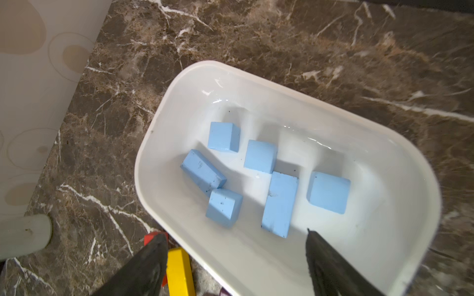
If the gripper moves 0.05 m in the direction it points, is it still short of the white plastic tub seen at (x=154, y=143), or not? yes
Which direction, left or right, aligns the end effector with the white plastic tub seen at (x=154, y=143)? Left, no doubt.
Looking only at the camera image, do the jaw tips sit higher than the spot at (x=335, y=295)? Yes.
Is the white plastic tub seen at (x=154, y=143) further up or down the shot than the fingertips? In the shot, the white plastic tub seen at (x=154, y=143) appears further up.
